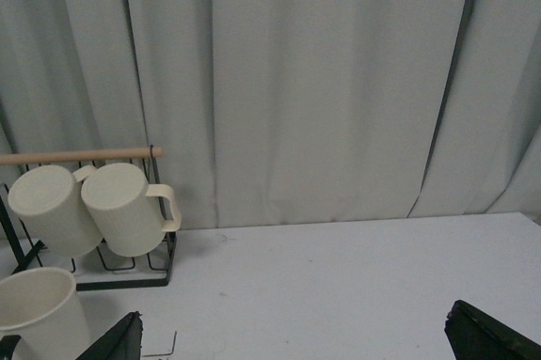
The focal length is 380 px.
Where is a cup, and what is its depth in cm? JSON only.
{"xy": [118, 195], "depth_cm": 42.1}
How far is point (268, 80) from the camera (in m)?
0.491
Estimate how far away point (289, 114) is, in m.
0.523
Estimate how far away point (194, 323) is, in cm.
45.6
